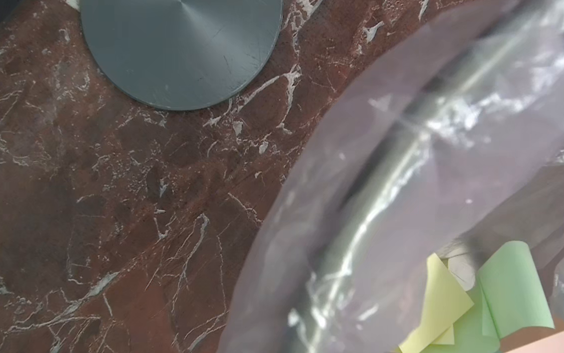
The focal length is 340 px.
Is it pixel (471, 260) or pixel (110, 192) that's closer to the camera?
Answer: Pixel (471, 260).
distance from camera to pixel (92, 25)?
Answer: Approximately 33.9 centimetres.
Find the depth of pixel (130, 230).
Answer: Approximately 32.3 centimetres.
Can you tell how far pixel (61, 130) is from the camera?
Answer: Approximately 33.5 centimetres.
